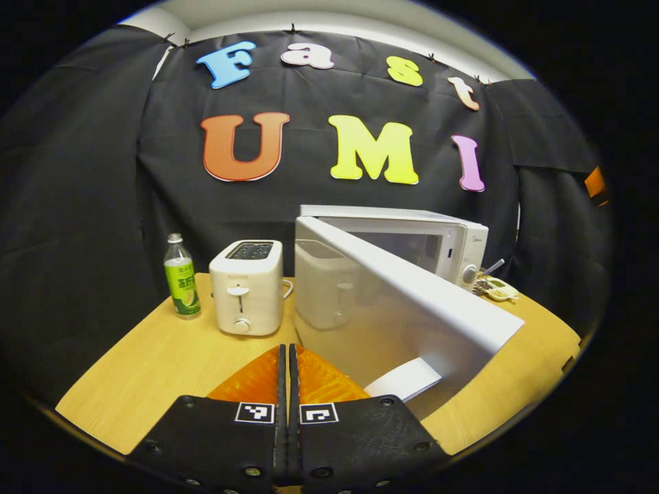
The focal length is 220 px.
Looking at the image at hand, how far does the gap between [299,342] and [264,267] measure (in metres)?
0.168

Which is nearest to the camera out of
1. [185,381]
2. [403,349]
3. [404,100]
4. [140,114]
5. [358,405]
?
[358,405]

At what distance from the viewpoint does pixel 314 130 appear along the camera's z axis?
2.213ft

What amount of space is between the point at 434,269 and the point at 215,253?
0.652 metres

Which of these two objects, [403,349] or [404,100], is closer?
[403,349]

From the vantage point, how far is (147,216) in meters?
0.559

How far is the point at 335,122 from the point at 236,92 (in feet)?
1.301

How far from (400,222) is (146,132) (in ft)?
2.878

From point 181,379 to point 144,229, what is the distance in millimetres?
624

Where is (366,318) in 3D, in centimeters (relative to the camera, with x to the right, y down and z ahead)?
(3.1, 6.3, 16.3)

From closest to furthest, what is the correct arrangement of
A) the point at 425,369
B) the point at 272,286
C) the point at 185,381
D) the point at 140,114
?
the point at 425,369 < the point at 185,381 < the point at 272,286 < the point at 140,114

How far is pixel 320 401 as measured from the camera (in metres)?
0.074

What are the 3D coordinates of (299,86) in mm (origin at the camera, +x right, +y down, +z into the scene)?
(-78, -691, 617)

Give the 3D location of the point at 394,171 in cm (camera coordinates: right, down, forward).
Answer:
(25.1, -31.6, 75.7)

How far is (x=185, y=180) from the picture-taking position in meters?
0.585

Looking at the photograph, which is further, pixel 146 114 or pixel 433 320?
pixel 146 114

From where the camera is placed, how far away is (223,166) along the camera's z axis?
0.619 metres

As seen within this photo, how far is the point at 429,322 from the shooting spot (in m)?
0.104

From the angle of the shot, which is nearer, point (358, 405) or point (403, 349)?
point (358, 405)

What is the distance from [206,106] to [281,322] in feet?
2.760

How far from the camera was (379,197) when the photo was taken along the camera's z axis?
76.8 centimetres

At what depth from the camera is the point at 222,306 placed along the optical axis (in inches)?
12.81

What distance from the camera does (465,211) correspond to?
0.822 meters
